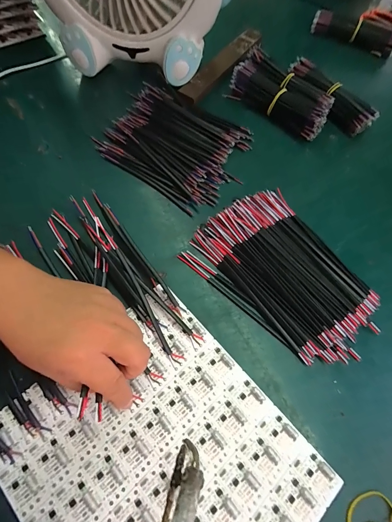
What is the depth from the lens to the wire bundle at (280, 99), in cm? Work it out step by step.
Opposite edges: (234, 66), (326, 121)
True size across the line of sight ≈ 15.5 cm
Apparent size = √((326 - 234)² + (121 - 66)²) = 107 px
Focal length ≈ 280 px
Depth = focal length · true size / apparent size = 280 · 15.5 / 107 = 40.6 cm
